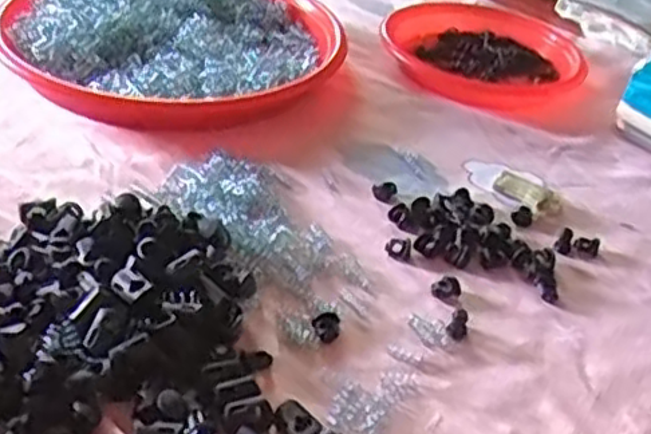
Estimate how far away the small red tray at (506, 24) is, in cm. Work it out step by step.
Endpoints: (379, 30), (584, 81)
Physical span ~ 18.2 cm
Span in the image = sqrt((584 - 379)**2 + (81 - 30)**2) = 211 px
Focal length ~ 790 px
Depth = focal length * physical span / span in the image = 790 * 18.2 / 211 = 68.1 cm
